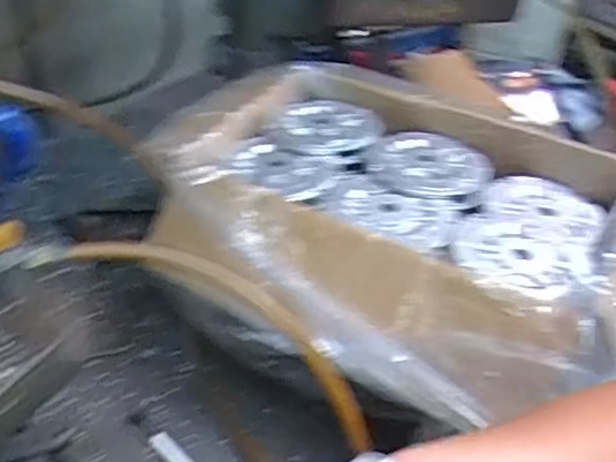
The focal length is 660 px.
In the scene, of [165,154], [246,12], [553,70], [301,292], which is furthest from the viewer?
[553,70]

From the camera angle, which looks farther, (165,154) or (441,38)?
(441,38)

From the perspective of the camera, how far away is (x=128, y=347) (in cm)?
77.8

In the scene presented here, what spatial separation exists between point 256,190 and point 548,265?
0.293 metres

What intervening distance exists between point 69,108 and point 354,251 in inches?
11.55

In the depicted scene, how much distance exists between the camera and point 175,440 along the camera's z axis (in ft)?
2.285

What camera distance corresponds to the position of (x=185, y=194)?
662 mm

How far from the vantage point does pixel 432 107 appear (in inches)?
31.46

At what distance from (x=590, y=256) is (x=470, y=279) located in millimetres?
151

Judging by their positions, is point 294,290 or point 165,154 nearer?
point 294,290

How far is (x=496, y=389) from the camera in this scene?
21.32 inches

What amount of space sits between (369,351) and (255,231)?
16.2 cm

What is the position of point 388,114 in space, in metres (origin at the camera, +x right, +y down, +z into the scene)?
(0.102, -0.147, 0.827)

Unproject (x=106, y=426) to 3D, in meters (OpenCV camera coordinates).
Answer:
(-0.212, 0.206, 0.702)

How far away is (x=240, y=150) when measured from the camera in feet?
2.491

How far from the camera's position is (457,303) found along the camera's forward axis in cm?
56.4

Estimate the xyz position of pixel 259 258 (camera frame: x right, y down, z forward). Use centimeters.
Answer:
(-4.6, 2.6, 63.1)

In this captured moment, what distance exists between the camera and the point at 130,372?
755 mm

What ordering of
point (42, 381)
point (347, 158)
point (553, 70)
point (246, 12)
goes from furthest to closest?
point (553, 70)
point (246, 12)
point (347, 158)
point (42, 381)

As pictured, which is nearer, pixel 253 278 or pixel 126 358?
pixel 253 278

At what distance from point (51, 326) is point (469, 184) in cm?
46.3

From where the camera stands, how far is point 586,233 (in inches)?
26.69

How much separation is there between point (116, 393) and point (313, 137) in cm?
36.4
